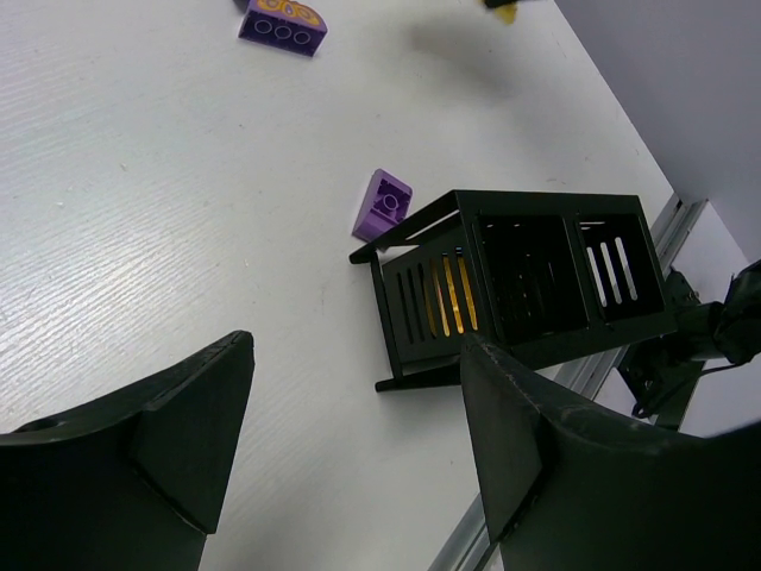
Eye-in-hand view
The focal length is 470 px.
Query: So if I just push forward from here, do I pass within 3.5 centimetres of the purple brick @ column 287, row 24? Reply YES or NO.
Result: NO
Query: how far forward along the gripper's axis is the purple brick @ column 287, row 24 relative to the finger tips
Give it in centimeters.
Result: 31 centimetres
